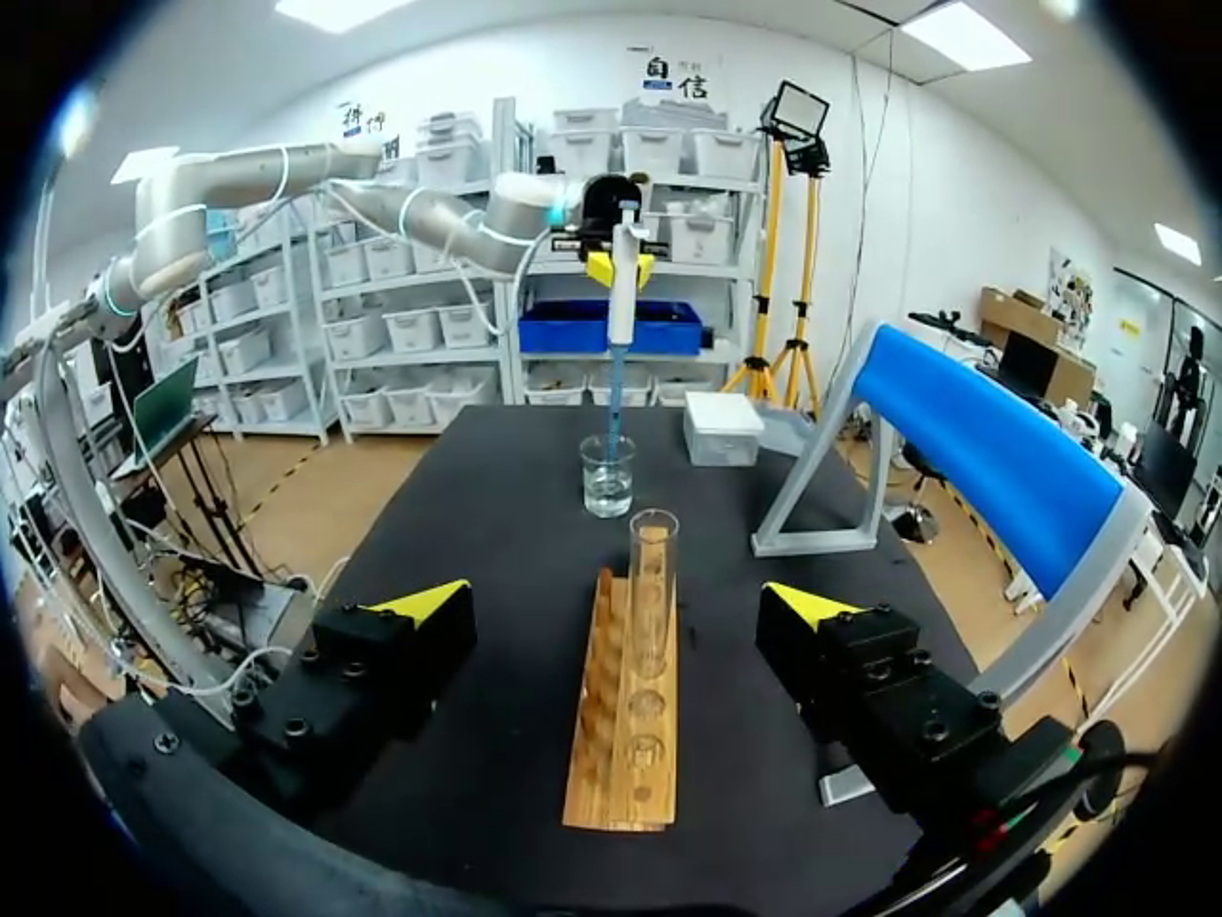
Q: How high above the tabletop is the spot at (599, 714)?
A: Approximately 1.7 centimeters.
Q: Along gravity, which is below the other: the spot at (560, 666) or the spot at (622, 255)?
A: The spot at (560, 666).
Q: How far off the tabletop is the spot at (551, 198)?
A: Approximately 38.1 centimeters.
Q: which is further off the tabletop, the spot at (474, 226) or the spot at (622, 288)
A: The spot at (474, 226).
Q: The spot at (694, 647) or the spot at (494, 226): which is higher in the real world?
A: The spot at (494, 226).
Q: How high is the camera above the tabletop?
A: Approximately 31.6 centimeters.
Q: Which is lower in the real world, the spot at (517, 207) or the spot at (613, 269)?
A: The spot at (613, 269).
